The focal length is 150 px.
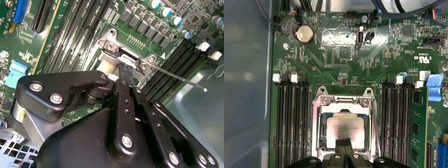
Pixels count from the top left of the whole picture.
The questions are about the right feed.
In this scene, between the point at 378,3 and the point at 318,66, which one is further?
the point at 318,66

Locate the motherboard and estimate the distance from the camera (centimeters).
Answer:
(339, 51), 17.7 centimeters

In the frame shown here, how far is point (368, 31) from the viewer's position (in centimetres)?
17.5

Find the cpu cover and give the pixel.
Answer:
(345,101)

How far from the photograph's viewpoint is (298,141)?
0.569 ft

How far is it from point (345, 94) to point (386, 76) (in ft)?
0.175

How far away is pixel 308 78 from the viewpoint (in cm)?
17.7

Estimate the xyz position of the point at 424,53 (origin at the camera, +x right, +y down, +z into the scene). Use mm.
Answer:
(106, -37, 174)

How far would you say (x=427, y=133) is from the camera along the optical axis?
6.76 inches

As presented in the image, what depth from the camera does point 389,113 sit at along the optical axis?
170 millimetres

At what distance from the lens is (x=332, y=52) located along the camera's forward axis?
0.580 feet

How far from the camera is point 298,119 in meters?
0.173

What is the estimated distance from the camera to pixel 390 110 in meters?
0.170

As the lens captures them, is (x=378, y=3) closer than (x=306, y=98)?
Yes

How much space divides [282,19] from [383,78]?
0.468 ft

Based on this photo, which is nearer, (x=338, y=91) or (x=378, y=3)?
(x=378, y=3)

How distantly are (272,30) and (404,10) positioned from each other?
169mm

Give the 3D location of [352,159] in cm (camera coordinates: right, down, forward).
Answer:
(1.2, 5.4, 10.3)

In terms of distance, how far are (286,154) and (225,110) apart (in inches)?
3.71
